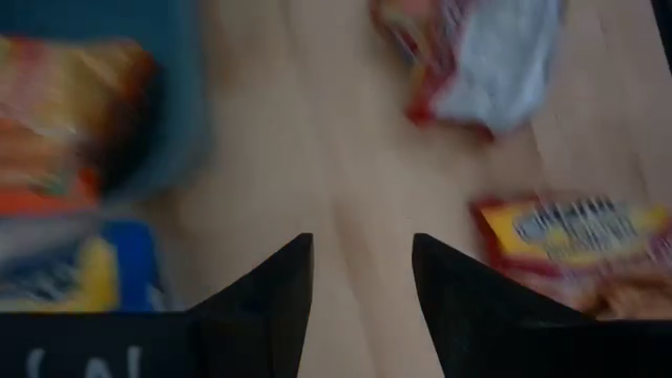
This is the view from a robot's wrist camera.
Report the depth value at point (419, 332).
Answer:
26.2 cm.
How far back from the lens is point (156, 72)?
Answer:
24.5 cm.
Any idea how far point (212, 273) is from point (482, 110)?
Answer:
21.9 cm.
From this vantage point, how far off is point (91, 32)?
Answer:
24.2 cm.
